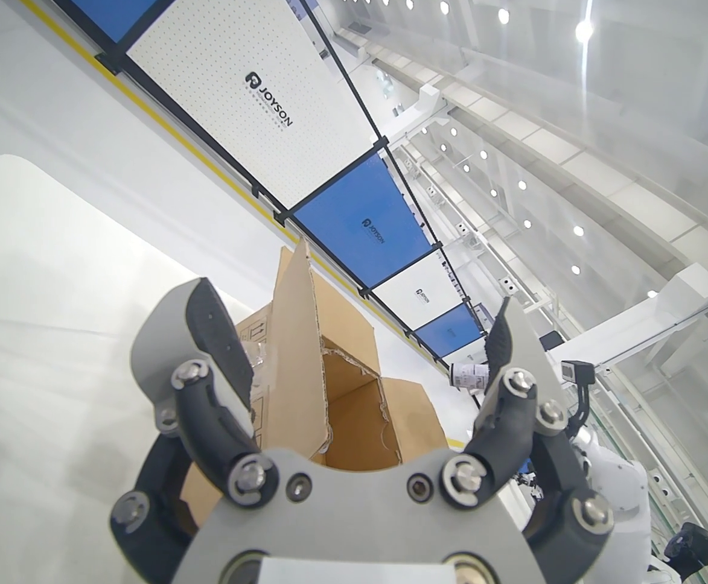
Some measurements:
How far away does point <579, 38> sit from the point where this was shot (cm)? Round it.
568

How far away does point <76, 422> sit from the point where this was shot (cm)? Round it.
28

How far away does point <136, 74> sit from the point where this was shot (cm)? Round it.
159

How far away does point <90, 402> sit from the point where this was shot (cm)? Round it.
29

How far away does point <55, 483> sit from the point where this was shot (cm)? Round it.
24

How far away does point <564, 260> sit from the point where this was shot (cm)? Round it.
828

